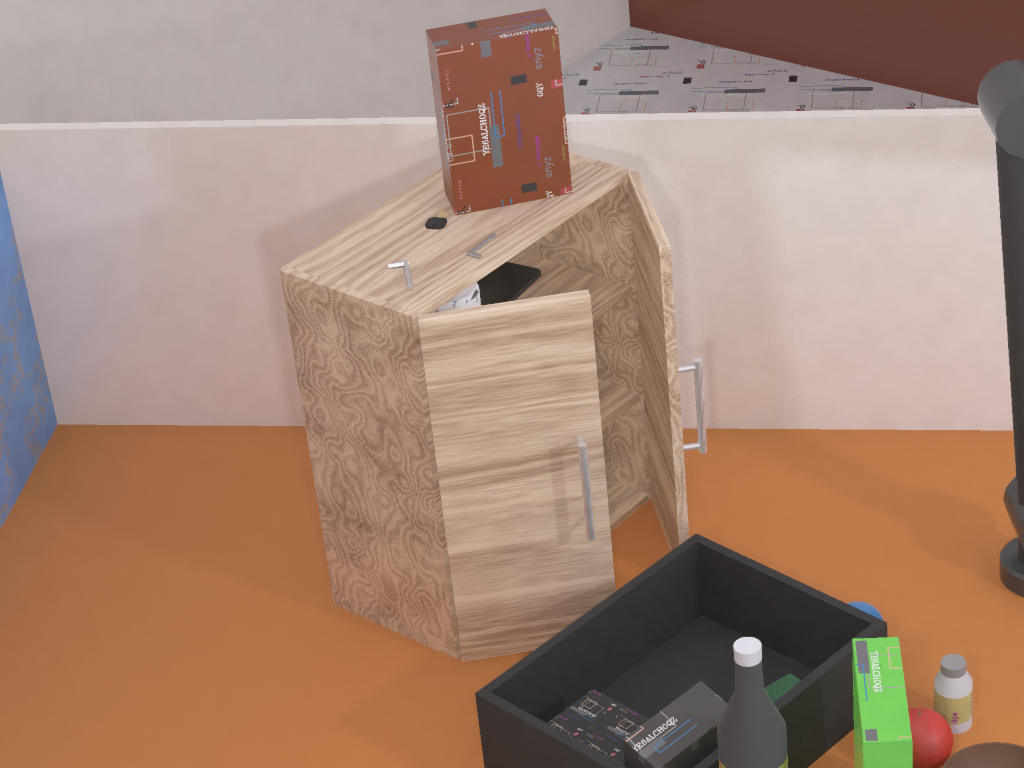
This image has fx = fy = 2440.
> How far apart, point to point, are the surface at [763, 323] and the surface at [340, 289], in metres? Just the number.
0.74
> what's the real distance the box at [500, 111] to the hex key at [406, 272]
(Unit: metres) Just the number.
0.24
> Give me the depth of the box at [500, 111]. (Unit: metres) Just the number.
3.00
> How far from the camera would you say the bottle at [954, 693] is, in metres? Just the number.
2.89
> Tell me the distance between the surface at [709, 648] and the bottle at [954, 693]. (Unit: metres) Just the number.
0.34
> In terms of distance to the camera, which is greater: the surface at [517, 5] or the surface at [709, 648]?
surface at [517, 5]
